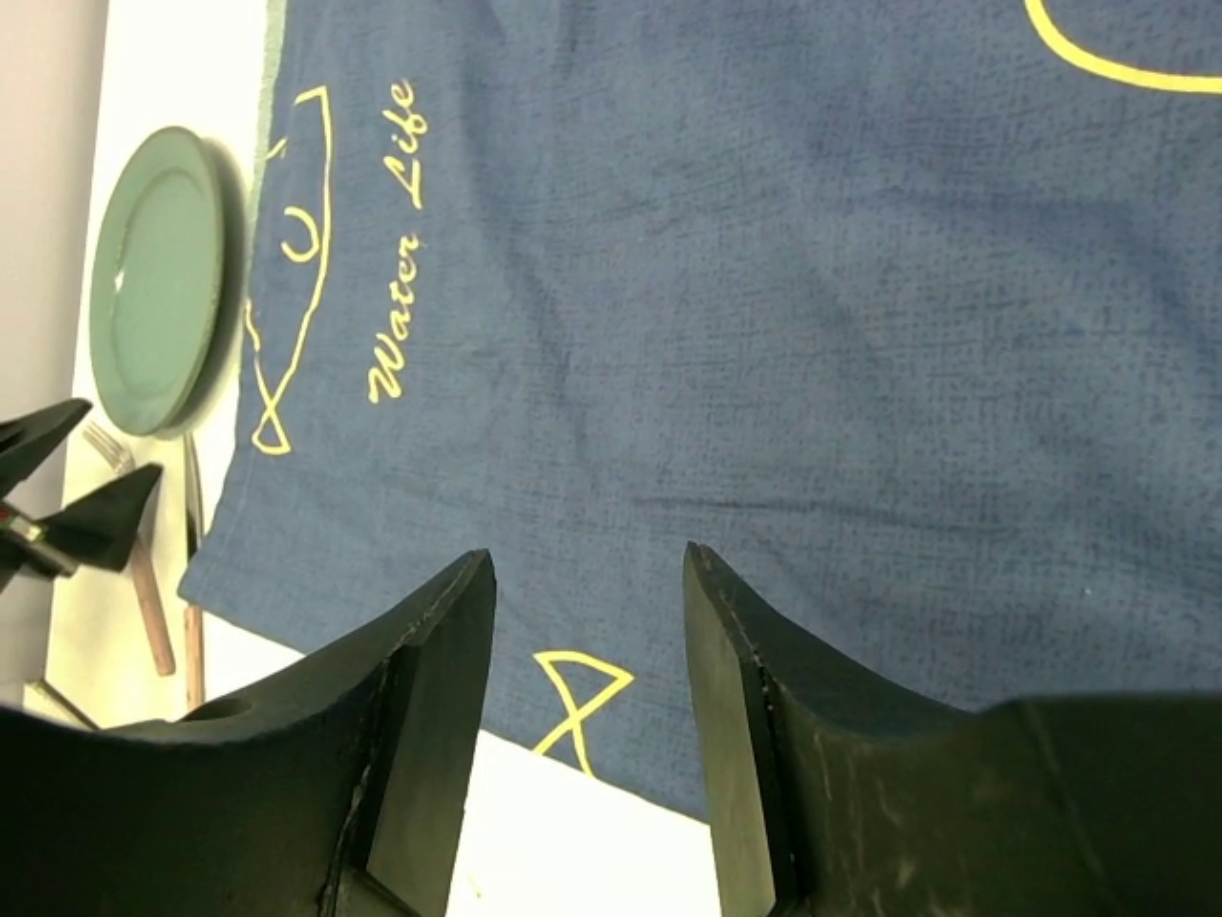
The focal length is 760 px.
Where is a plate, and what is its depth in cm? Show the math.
Location: (159, 258)
Opposite edges: (139, 435), (173, 129)
Apparent span = √((173 - 139)² + (435 - 129)²) = 308 px
Actual span ≈ 21.9 cm
Depth = focal length × actual span / apparent span = 760 × 21.9 / 308 = 54.0 cm
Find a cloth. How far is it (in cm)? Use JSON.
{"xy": [829, 291], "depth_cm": 24.3}
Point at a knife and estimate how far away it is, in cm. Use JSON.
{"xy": [197, 530], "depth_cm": 50.9}
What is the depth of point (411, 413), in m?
0.368
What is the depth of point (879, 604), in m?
0.230
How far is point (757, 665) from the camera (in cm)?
8.6
